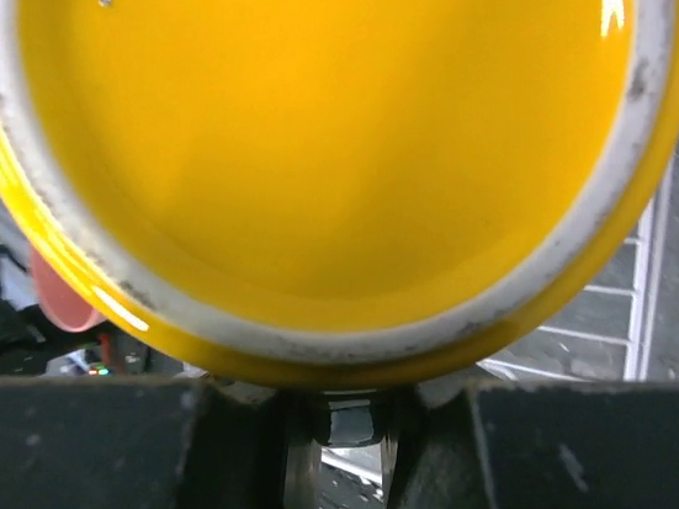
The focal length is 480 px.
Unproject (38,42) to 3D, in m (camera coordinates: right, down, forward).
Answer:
(-0.040, -0.028, 0.064)

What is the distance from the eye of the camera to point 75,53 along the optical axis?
66 millimetres

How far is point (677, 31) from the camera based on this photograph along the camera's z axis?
6.2 centimetres

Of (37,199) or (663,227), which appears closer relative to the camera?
(37,199)

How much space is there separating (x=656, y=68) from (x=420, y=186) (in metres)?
0.035

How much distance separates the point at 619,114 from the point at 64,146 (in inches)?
2.92

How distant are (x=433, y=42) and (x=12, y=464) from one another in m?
0.065

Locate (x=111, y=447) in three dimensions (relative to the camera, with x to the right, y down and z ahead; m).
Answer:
(-0.015, 0.013, 0.032)

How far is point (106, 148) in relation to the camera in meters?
0.068

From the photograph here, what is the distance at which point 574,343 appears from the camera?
0.300 meters

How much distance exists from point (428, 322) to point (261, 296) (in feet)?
0.076

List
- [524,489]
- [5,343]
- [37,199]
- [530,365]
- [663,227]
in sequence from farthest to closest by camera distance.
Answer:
[5,343], [530,365], [663,227], [37,199], [524,489]

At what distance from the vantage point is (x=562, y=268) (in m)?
0.063

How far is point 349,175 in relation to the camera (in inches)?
2.67

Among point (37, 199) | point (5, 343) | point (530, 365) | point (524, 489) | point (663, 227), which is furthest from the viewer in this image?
point (5, 343)

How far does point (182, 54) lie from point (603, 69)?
59mm

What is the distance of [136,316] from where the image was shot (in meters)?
0.063

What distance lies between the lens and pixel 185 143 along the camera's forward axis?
2.69 inches

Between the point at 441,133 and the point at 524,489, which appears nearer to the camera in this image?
the point at 524,489

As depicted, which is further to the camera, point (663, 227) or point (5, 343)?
point (5, 343)

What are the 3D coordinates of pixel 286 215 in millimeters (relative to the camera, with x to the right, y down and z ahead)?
(-7, -6, 68)

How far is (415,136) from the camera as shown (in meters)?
0.068
